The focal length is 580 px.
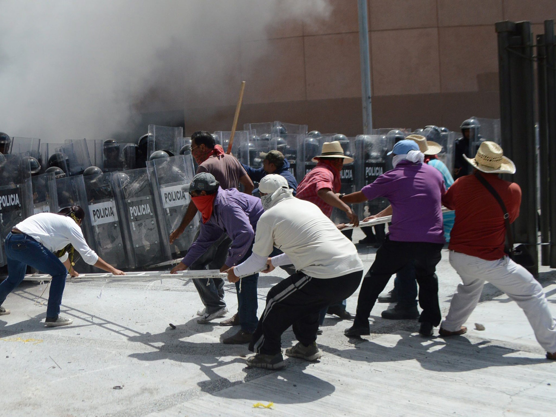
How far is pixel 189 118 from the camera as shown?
17.8 m

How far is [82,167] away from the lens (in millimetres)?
8523

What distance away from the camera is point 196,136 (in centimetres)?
598

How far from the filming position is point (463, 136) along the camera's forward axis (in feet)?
33.1

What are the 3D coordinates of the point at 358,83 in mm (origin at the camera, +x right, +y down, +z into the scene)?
(2338, -3636, 16859)

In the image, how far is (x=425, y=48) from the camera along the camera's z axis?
16.8 metres

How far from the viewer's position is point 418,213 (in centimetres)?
445

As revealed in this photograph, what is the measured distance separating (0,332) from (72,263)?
93cm

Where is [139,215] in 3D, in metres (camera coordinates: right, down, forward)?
(-1.86, 0.09, 7.77)

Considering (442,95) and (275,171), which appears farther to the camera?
(442,95)

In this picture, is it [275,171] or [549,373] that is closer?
[549,373]

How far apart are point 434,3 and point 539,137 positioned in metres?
11.7

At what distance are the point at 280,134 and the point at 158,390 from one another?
5938 mm

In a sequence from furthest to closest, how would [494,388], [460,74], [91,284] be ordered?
[460,74]
[91,284]
[494,388]

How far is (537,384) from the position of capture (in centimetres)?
362

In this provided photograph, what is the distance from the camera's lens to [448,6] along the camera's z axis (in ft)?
55.0

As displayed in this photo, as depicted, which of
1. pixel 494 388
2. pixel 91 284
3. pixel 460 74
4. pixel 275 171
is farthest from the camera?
pixel 460 74

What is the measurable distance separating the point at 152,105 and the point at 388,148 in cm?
1081

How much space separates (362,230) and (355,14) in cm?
940

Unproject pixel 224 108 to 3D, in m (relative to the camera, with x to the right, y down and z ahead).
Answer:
(-1.62, -3.02, 17.53)

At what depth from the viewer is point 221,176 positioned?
5836 mm

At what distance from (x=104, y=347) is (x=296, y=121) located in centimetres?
1309

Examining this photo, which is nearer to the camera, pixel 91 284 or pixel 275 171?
pixel 275 171
